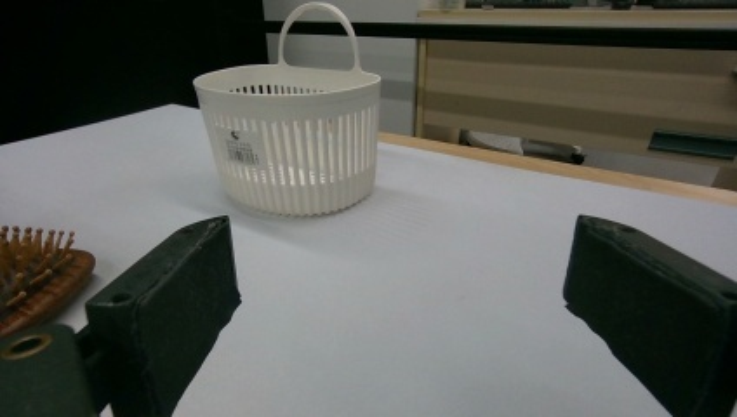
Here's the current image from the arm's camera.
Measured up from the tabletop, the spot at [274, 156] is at 2.2 inches.
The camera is 6.1 inches above the tabletop.
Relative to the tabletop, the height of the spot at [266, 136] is 2.8 inches.
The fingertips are 3.7 inches off the tabletop.
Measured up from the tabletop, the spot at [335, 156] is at 2.0 inches.
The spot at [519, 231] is 0.0 inches above the tabletop.
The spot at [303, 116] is 3.4 inches above the tabletop.
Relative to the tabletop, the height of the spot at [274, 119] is 3.3 inches.
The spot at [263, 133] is 2.9 inches above the tabletop.
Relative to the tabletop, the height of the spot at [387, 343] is 0.0 inches.
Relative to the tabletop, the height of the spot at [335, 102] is 3.7 inches.
